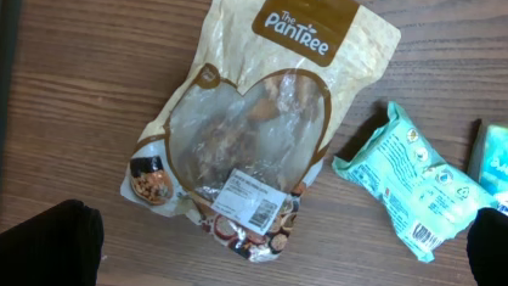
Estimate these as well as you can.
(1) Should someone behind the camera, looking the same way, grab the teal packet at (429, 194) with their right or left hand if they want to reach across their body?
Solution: left
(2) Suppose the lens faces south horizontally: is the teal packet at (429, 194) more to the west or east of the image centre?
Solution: west
